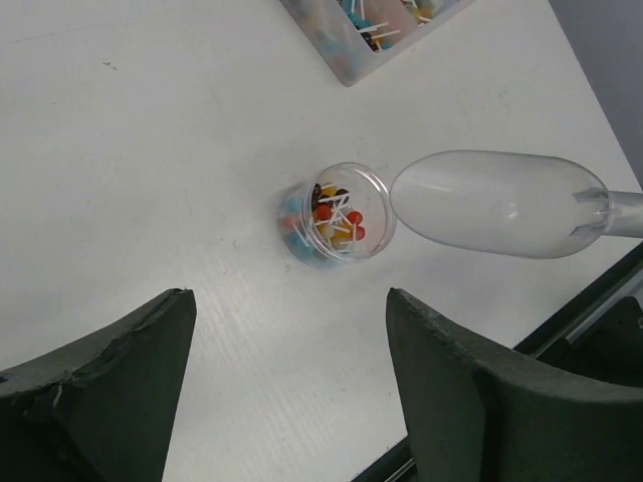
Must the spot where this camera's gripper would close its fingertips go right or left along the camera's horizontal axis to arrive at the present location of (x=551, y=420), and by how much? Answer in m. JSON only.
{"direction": "right", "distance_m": 0.040}

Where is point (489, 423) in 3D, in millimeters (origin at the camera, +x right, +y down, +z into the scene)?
(27, 29, 71)

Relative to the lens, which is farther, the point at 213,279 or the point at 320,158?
the point at 320,158

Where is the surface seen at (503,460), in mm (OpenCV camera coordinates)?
(28, 33, 67)

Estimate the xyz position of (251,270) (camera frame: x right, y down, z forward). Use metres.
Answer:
(-0.061, 0.026, 0.373)

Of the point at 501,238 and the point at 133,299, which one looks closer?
the point at 501,238

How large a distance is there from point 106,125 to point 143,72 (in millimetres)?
59

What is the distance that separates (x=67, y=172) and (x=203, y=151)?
10.9cm

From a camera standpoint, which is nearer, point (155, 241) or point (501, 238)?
point (501, 238)

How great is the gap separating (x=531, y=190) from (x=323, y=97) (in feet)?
0.832

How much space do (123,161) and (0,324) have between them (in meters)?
0.150

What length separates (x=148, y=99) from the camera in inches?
14.27

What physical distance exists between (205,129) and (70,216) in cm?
13.4

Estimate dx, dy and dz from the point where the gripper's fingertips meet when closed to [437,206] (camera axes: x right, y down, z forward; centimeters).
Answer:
(7.7, -3.9, 10.3)

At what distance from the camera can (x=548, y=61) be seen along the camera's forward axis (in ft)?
2.009

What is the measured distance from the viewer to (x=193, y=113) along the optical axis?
37.8 cm

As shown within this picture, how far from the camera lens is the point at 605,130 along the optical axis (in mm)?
637

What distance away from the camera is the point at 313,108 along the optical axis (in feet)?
1.421

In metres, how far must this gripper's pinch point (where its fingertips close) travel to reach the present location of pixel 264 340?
0.230

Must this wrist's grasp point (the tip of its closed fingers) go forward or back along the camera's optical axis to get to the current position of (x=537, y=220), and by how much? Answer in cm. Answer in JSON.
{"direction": "forward", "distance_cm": 9.7}

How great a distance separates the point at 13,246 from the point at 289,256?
0.215m

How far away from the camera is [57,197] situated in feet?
1.040

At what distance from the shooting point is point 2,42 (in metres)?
0.320

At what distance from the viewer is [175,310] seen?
0.401 ft

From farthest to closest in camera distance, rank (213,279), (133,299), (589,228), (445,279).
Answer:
(445,279), (213,279), (133,299), (589,228)

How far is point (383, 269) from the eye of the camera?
1.413ft

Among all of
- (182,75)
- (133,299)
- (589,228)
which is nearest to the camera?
(589,228)
